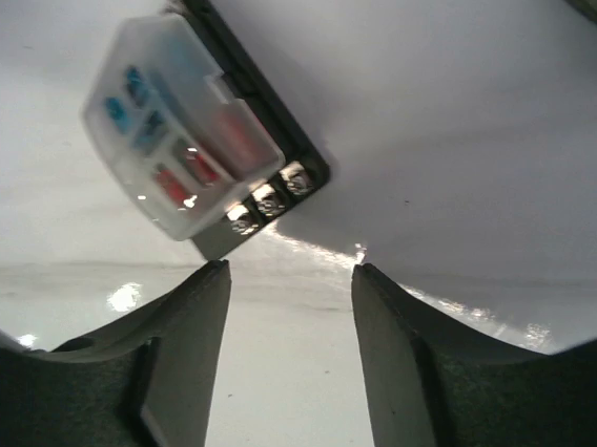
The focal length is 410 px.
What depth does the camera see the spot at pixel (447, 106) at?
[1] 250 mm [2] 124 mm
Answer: 2
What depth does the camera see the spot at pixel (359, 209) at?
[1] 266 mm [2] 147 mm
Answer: 2
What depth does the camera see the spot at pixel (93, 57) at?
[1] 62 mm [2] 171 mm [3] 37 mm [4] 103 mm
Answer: 2
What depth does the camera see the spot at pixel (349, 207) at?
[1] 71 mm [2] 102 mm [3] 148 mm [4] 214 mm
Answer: 3
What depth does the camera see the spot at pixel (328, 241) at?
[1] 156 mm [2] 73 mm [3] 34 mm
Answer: 1
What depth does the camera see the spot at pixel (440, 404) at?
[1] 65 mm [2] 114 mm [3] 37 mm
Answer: 1
